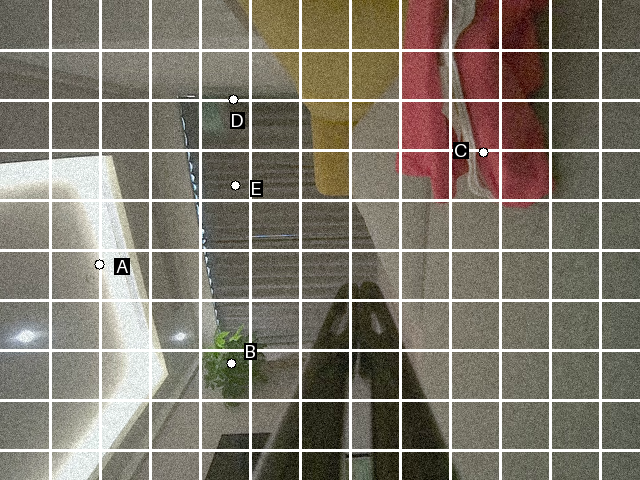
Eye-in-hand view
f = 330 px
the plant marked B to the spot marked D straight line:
2.78 meters
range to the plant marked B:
3.54 meters
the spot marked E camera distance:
3.86 meters
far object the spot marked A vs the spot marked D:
The spot marked D
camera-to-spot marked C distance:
0.17 meters
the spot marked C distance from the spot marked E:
3.87 meters
